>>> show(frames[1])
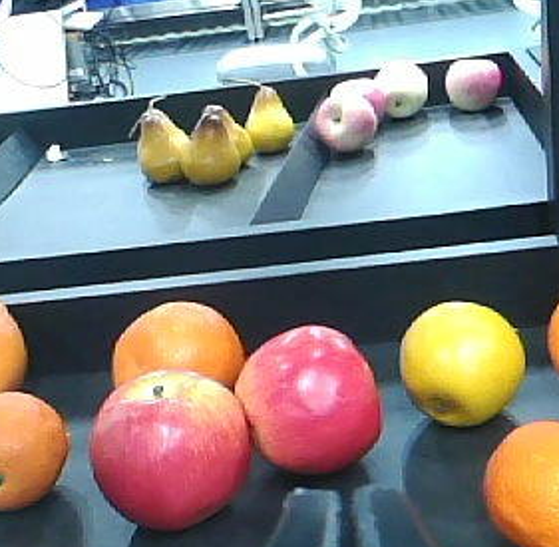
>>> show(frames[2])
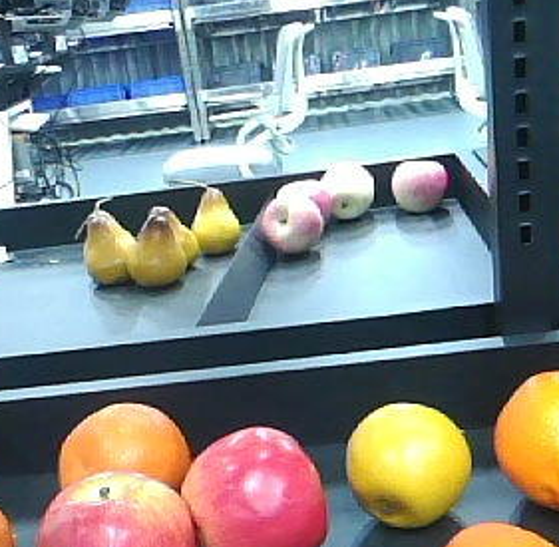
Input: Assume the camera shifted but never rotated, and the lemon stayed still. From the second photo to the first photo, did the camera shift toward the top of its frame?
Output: No
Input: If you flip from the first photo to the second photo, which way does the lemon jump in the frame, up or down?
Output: Down
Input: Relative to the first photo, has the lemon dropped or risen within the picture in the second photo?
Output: Dropped
